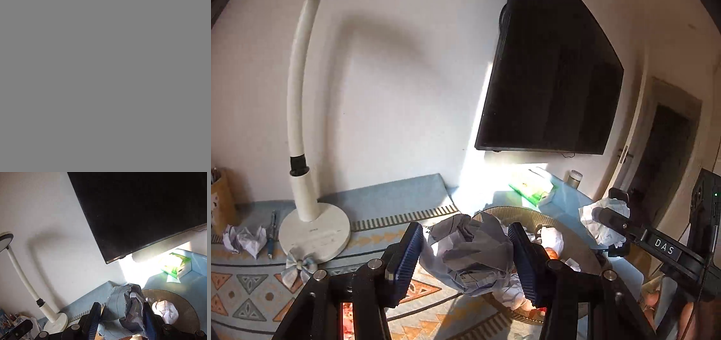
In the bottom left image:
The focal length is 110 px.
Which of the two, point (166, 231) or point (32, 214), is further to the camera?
point (32, 214)

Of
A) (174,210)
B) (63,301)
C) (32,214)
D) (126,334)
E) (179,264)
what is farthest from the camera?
(63,301)

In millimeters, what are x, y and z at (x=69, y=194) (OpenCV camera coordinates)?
(-155, -272, 426)

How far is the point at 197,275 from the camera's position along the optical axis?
32.8cm

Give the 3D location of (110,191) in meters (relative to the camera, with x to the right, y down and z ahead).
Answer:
(0.015, -0.226, 0.345)

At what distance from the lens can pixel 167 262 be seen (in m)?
0.424

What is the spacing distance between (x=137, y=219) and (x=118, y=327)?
0.362 metres

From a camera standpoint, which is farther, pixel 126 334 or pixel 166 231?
pixel 166 231

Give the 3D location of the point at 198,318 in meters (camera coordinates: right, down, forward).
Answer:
(0.183, 0.115, 0.137)

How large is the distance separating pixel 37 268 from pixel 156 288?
0.526m

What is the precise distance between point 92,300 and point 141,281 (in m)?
0.244

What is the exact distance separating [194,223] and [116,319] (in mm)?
565

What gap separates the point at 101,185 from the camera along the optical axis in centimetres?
33.9

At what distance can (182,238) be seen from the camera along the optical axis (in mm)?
516

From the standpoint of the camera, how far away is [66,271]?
48.7 cm

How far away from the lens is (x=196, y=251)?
21.16 inches

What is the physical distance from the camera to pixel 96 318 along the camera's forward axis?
3.52 inches

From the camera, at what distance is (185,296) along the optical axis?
0.276 m

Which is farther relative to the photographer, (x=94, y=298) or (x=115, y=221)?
(x=94, y=298)

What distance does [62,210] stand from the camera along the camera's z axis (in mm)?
436

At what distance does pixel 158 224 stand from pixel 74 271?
400 millimetres

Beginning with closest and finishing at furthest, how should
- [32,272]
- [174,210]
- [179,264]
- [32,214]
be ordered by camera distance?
[179,264] < [174,210] < [32,214] < [32,272]

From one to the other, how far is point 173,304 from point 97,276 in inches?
13.87
